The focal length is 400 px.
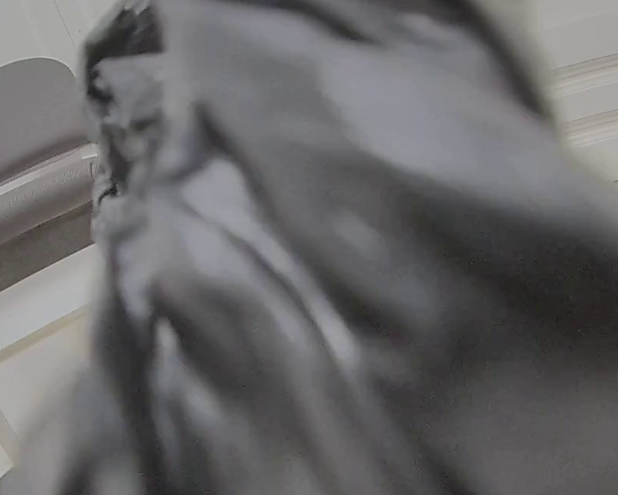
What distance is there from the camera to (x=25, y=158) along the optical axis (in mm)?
541

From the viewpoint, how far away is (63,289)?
0.247 metres

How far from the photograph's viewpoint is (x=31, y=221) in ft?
0.743

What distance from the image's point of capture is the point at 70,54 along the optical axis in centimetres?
61.8

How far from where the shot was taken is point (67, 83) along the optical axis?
584mm

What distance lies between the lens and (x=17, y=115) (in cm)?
54.1

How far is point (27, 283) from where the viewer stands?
9.30 inches

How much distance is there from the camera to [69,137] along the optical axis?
1.875 ft
